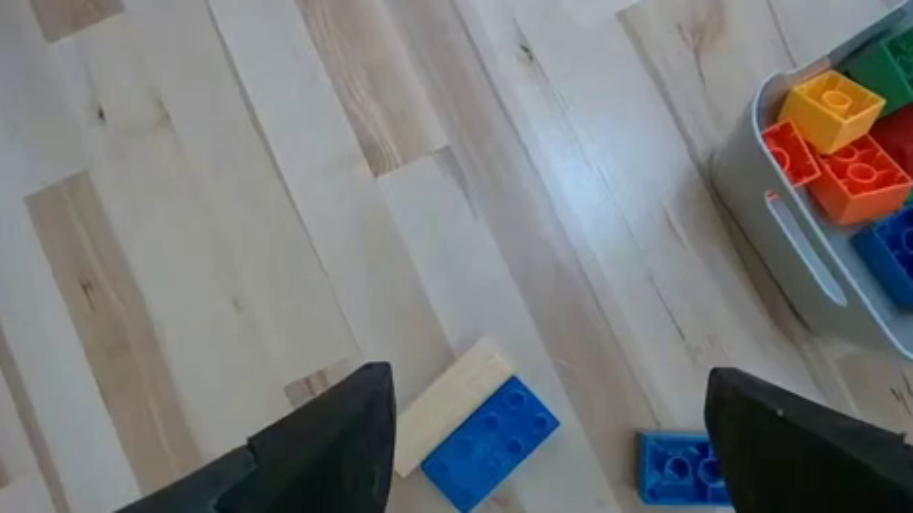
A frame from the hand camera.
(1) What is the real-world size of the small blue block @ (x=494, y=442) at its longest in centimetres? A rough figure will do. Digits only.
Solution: 6
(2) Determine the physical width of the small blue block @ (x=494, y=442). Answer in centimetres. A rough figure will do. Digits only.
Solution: 3
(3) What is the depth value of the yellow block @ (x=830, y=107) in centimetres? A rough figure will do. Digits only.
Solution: 29
